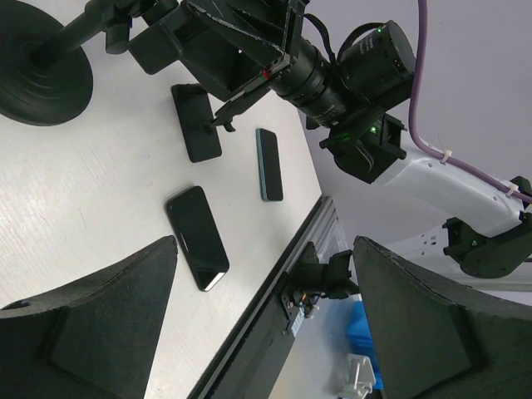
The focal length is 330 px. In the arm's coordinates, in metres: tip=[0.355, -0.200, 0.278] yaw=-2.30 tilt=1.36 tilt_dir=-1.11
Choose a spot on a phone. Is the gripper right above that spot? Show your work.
Phone: pixel (189, 212)
Spot straight below the gripper: (3, 262)
Gap right in the image ≈ 0.201 m
Gap up in the image ≈ 0.081 m
Image right, in the arm's axes = (cos(yaw), sin(yaw)) = (cos(-2.30), sin(-2.30)) = (-0.666, -0.746)
Image up, in the arm's axes = (-sin(yaw), cos(yaw)) = (0.746, -0.666)
Move = gap right × image right + gap up × image up = 0.201 × (-0.666, -0.746) + 0.081 × (0.746, -0.666) = (-0.073, -0.204) m
Goal = tip + move = (0.355, -0.200) + (-0.073, -0.204) = (0.282, -0.404) m
Length of the move = √((-0.073)² + (-0.204)²) = 0.217 m
Lined up (within 0.02 m)? 0.217 ≥ 0.02, so no
